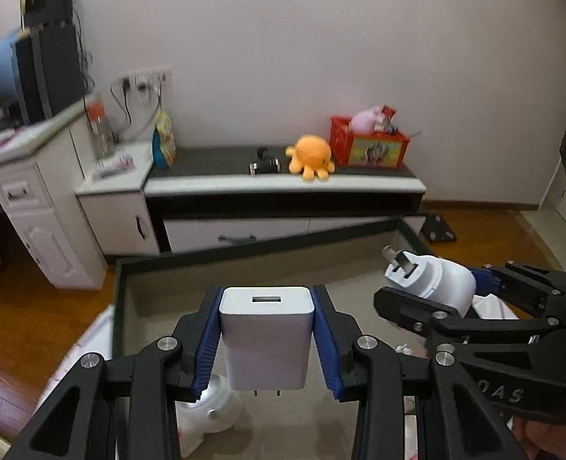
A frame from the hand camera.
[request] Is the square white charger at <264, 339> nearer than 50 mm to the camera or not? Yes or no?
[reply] no
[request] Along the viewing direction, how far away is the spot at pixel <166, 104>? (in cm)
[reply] That's 100.0 cm.
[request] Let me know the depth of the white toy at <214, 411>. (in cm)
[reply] Around 12.9 cm.
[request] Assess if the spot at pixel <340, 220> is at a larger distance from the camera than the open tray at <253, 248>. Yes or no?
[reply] yes
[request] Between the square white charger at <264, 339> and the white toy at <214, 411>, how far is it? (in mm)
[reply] 76 mm or so.
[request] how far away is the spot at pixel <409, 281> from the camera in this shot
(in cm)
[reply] Roughly 13.5 cm.
